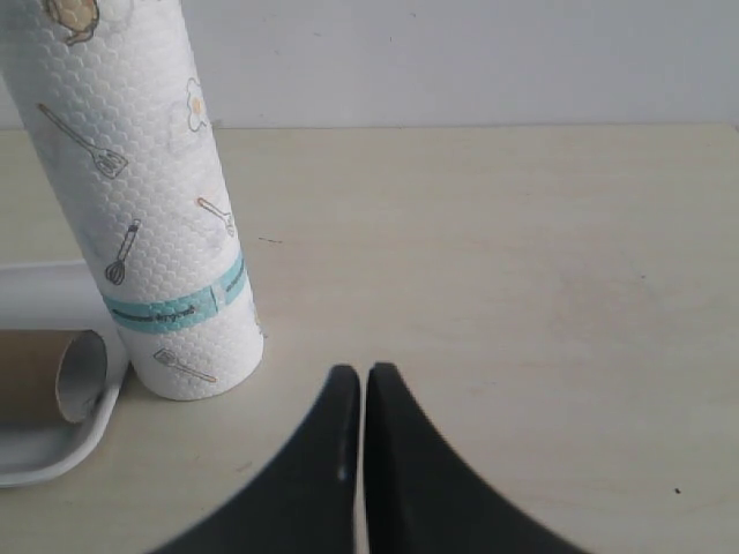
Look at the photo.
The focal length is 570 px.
- The surface at (322, 184) is how far from the camera?
- ~56 centimetres
- How far is the roll at (151, 207) to the surface at (321, 298)?
- ~17 centimetres
- From the surface at (493, 102), how far is the surface at (322, 184)?
- ~22 centimetres
- Could you estimate how much farther the surface at (493, 102) is from the camera than the roll at (151, 207)?
- ~37 centimetres
- Report the depth value at the surface at (321, 298).
- ~42 centimetres
- Is the surface at (60, 20) farther from the camera than the surface at (142, 146), or is it the other way around?
- The surface at (142, 146)
